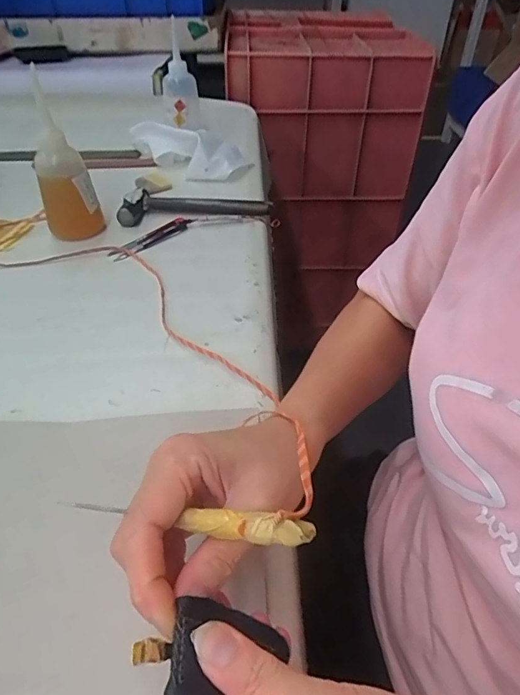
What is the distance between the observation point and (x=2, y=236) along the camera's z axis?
58.5 cm

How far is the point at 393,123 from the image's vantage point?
112.5 centimetres

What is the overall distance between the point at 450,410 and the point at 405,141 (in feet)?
3.471

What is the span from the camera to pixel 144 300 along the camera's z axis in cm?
48.4

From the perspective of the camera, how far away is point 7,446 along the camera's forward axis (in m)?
0.344

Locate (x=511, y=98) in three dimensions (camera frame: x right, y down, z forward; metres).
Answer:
(0.134, -0.132, 0.253)

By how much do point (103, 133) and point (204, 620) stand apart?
1.094 metres

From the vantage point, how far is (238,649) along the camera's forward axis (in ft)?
0.619

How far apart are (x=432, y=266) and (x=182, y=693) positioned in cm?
28.0

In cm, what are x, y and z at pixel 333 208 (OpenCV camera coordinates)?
(20.4, -38.7, 132.2)

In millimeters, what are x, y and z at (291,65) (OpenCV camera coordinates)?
(70, -626, 1058)

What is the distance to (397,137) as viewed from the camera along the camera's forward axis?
1142 mm

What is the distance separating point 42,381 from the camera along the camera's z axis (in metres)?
0.394

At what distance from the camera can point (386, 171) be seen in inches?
46.49

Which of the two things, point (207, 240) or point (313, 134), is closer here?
point (207, 240)

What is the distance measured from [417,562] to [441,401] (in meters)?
0.156

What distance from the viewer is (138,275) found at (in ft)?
1.726

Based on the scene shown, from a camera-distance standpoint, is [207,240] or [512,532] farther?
[207,240]

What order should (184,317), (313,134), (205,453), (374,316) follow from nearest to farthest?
1. (205,453)
2. (374,316)
3. (184,317)
4. (313,134)

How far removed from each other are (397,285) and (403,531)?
19.9 cm

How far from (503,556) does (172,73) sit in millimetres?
883

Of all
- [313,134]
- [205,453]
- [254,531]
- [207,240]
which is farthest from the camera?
[313,134]

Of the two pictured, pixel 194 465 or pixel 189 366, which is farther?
pixel 189 366
